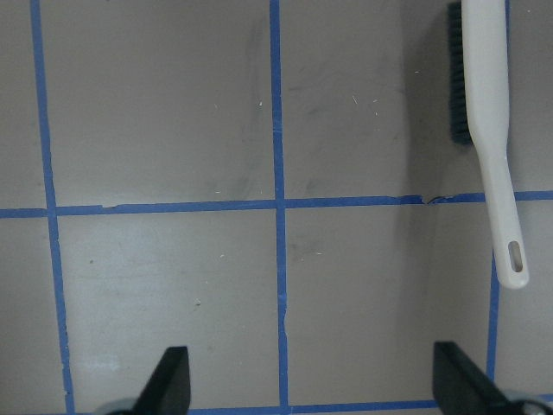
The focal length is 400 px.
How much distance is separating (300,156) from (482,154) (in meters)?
0.17

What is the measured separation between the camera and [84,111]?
0.41 m

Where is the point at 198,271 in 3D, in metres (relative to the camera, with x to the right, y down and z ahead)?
(-0.087, 0.069, 0.439)

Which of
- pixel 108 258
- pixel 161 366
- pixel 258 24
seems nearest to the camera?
pixel 161 366

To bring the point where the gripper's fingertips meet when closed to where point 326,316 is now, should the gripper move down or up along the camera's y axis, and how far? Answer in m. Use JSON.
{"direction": "down", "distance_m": 0.063}

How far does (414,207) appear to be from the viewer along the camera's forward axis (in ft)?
1.42

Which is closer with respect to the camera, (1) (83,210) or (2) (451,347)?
(2) (451,347)

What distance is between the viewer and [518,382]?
0.46m

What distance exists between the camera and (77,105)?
41.3 cm

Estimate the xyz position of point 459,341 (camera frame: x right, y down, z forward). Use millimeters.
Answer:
(206, 151, 454)

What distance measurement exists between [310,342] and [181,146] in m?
0.26

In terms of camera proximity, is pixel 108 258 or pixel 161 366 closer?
pixel 161 366

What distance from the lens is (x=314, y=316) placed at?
447mm

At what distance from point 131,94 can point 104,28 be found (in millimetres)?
70

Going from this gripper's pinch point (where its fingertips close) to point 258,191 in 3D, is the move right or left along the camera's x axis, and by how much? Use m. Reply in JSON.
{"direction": "left", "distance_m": 0.032}

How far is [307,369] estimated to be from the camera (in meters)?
0.46

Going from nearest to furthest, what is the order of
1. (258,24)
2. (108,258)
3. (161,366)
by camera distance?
(161,366)
(258,24)
(108,258)

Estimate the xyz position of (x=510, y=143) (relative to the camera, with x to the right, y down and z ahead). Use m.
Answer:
(0.247, -0.070, 0.425)

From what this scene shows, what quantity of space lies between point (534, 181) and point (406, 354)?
237mm

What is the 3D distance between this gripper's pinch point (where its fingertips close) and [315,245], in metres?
0.28

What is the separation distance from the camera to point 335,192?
430mm

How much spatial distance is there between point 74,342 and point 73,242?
4.52 inches

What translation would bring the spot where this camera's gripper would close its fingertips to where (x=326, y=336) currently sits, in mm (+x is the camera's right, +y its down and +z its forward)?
(42, 86, 290)

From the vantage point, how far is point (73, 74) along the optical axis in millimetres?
409

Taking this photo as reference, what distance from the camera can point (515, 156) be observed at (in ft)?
1.40

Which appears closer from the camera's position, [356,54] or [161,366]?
[161,366]

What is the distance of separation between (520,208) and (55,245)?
505 mm
